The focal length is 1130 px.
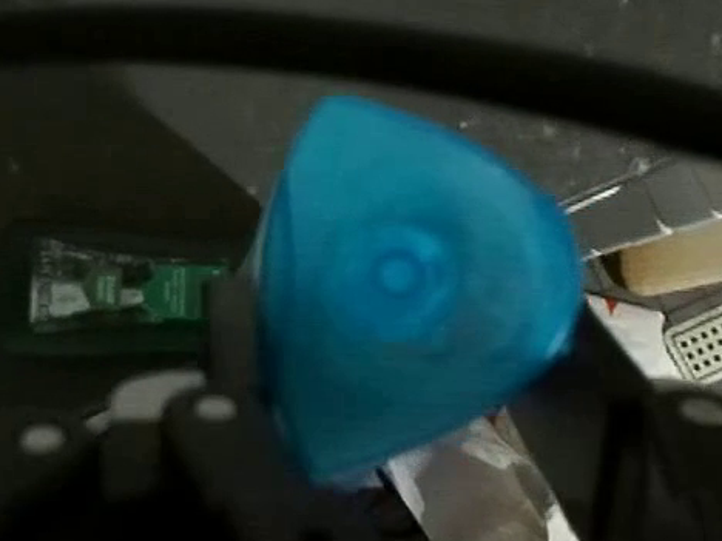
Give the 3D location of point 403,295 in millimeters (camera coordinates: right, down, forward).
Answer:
(5, 3, 150)

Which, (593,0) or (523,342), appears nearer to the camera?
(523,342)

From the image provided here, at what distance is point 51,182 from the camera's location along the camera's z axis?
0.395 meters

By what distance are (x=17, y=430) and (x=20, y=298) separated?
0.269 meters

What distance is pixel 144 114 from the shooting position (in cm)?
40.0

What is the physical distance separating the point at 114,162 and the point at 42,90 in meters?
0.038

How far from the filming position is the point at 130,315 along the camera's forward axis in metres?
0.365

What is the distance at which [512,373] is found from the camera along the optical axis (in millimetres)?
151

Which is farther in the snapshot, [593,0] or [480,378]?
[593,0]

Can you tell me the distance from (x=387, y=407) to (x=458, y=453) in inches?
41.14

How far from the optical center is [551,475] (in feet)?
0.525

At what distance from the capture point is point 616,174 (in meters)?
0.421

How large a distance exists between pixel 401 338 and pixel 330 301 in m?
0.010

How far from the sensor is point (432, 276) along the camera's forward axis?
5.95 inches

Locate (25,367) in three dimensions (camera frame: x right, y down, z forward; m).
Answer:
(-0.118, 0.035, 0.388)

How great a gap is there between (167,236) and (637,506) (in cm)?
27.9

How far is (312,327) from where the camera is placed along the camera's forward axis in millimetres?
150

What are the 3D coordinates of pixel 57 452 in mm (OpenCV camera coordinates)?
(-31, 18, 112)

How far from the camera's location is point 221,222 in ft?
1.312
